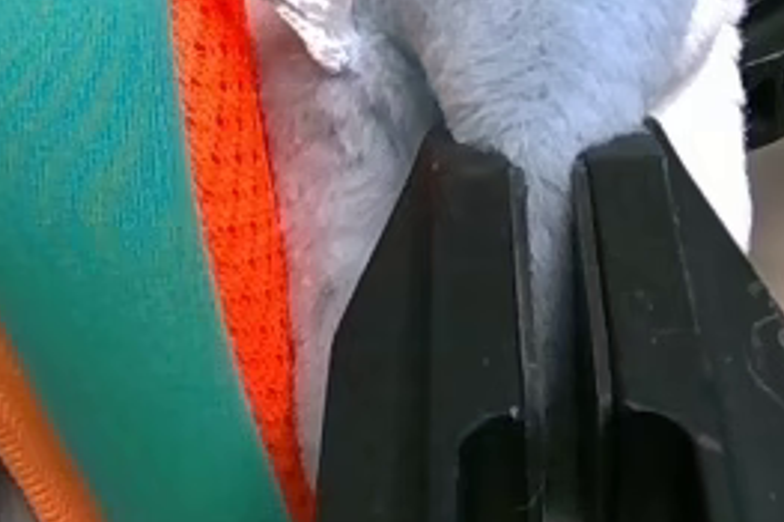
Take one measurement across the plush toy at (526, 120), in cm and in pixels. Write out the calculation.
Actual size ~ 5.4 cm
Opposite edges: (272, 156), (741, 91)
Size in the image = sqrt((741 - 272)**2 + (156 - 91)**2) = 473 px
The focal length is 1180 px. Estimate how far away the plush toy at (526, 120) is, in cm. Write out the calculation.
Depth = focal length * actual size / size in the image = 1180 * 5.4 / 473 = 13.5 cm
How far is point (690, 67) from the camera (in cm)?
12.9
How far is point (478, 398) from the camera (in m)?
0.088
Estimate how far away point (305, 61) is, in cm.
13.2
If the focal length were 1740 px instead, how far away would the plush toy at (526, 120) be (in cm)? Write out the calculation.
Depth = focal length * actual size / size in the image = 1740 * 5.4 / 473 = 19.9 cm
